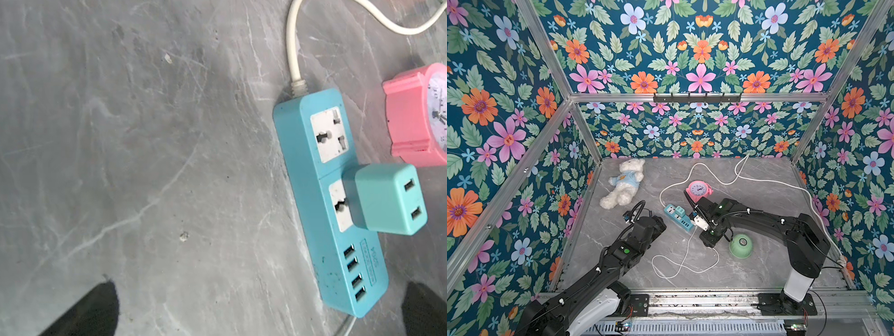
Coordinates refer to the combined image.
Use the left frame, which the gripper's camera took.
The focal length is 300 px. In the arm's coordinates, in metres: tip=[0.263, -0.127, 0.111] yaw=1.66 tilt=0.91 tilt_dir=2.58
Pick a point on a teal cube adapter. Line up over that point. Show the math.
Teal cube adapter: at (386, 200)
Where the gripper would land: (159, 253)
Error right in the image: about 0.130 m
Error up in the image: about 0.027 m
Image right, in the arm's axes = (cos(yaw), sin(yaw)) = (cos(1.66), sin(1.66)) = (-0.089, 0.996)
Image up, in the arm's axes = (-sin(yaw), cos(yaw)) = (-0.996, -0.089)
Move = error right * image right + error up * image up = 0.130 * (-0.089, 0.996) + 0.027 * (-0.996, -0.089) = (-0.038, 0.127) m
Target = tip + move = (0.263, -0.127) + (-0.038, 0.127) = (0.225, 0.000) m
Distance to move = sqrt((-0.038)^2 + 0.127^2) = 0.133 m
Lined up already (within 0.02 m)? 0.133 >= 0.02, so no
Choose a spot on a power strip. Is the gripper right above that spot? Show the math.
Power strip: at (309, 192)
Where the gripper would land: (159, 253)
Error right in the image: about 0.102 m
Error up in the image: about 0.031 m
Image right, in the arm's axes = (cos(yaw), sin(yaw)) = (cos(1.66), sin(1.66)) = (-0.089, 0.996)
Image up, in the arm's axes = (-sin(yaw), cos(yaw)) = (-0.996, -0.089)
Move = error right * image right + error up * image up = 0.102 * (-0.089, 0.996) + 0.031 * (-0.996, -0.089) = (-0.040, 0.099) m
Target = tip + move = (0.263, -0.127) + (-0.040, 0.099) = (0.223, -0.028) m
Distance to move = sqrt((-0.040)^2 + 0.099^2) = 0.107 m
Lined up (within 0.02 m)? 0.107 >= 0.02, so no
